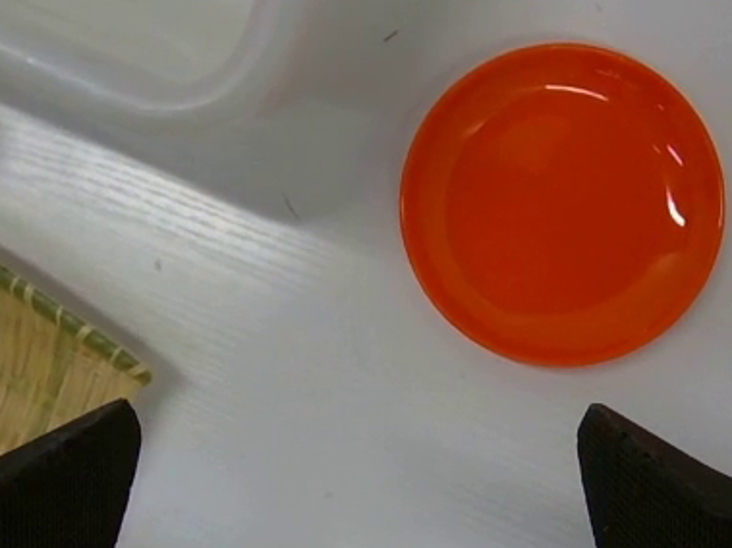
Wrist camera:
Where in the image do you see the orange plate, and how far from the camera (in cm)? (563,201), 36.2 centimetres
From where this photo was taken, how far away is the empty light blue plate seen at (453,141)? I don't see the empty light blue plate anywhere in the frame.
